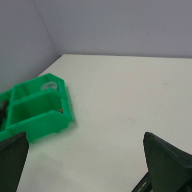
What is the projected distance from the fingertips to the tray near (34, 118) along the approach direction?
25.5cm along the approach axis.

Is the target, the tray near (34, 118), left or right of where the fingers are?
Left!

